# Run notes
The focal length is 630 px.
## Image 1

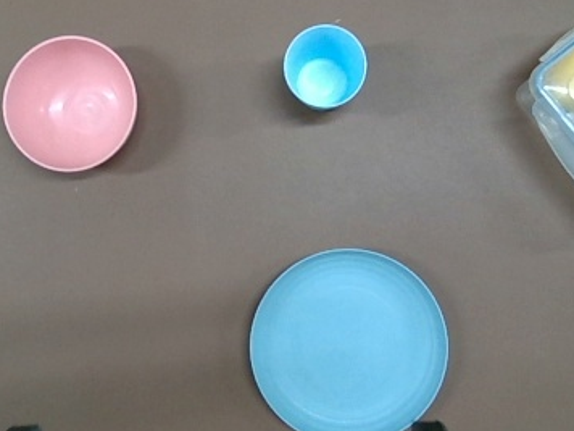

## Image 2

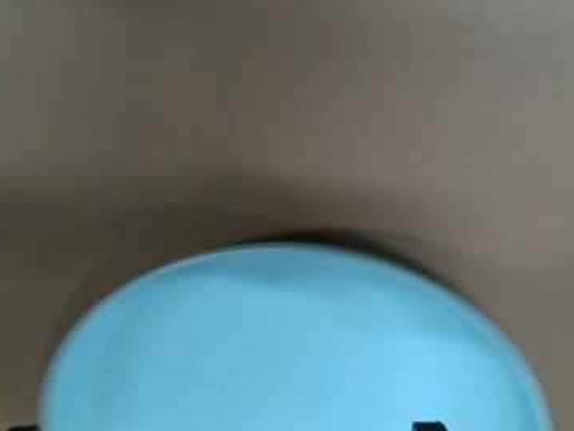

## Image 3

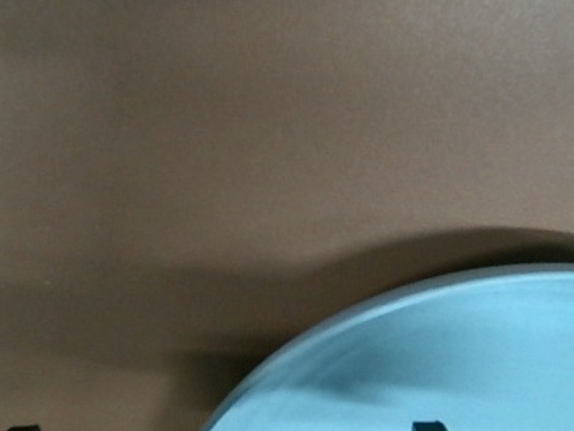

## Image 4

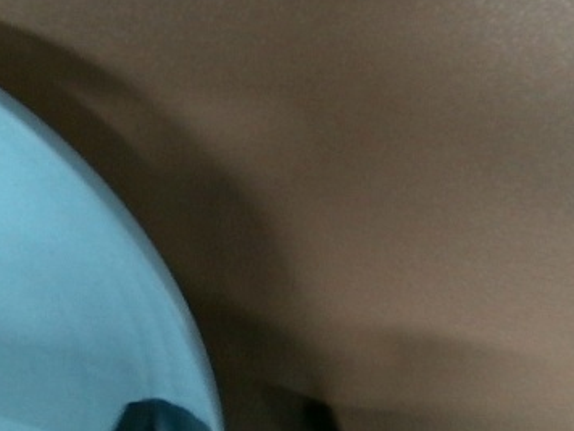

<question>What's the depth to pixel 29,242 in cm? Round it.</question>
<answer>14 centimetres, roughly.</answer>
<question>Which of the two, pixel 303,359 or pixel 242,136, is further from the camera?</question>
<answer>Pixel 303,359 is further.</answer>
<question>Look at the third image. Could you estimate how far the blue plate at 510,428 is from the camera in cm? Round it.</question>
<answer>The depth is 18 centimetres.</answer>
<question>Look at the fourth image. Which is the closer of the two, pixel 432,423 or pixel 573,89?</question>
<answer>Closer: pixel 573,89</answer>
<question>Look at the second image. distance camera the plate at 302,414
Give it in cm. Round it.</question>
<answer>26 centimetres, roughly.</answer>
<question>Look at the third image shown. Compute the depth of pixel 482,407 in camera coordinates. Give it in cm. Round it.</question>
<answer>It's roughly 18 centimetres from the lens.</answer>
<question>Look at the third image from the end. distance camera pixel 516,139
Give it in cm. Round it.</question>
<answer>Somewhere near 21 centimetres.</answer>
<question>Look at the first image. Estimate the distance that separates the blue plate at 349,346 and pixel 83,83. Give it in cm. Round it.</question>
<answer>About 39 centimetres, straight-line.</answer>
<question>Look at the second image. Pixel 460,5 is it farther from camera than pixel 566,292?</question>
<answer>no</answer>
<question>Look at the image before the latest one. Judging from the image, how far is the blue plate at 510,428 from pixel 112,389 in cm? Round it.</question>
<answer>About 12 centimetres apart.</answer>
